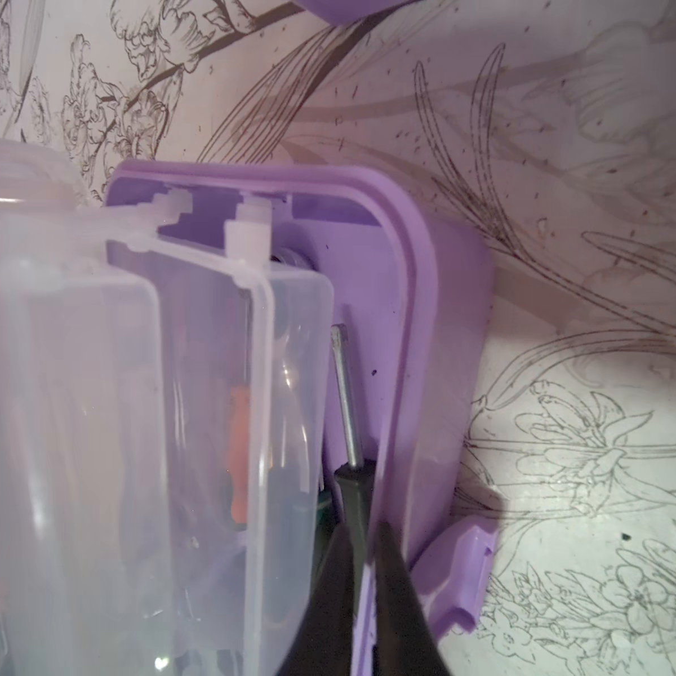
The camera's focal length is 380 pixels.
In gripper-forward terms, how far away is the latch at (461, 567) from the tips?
32 millimetres

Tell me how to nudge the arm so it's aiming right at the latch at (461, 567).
right 38 millimetres; down 55 millimetres

